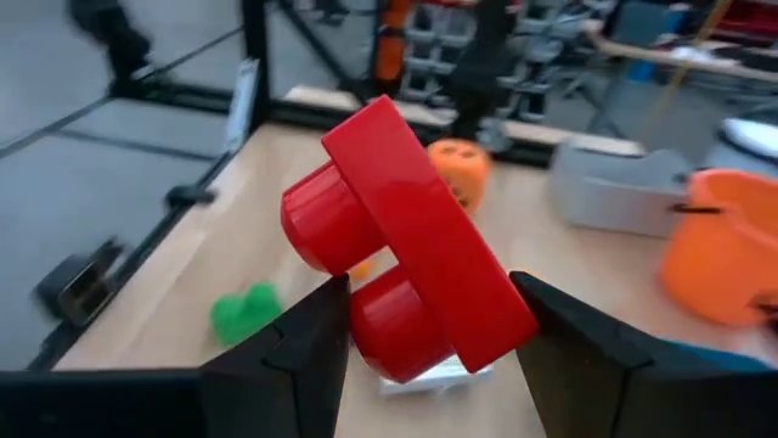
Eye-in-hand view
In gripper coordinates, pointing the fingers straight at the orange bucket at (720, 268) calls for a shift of 335 millimeters to the right and 133 millimeters down.
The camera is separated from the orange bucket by 406 millimeters.
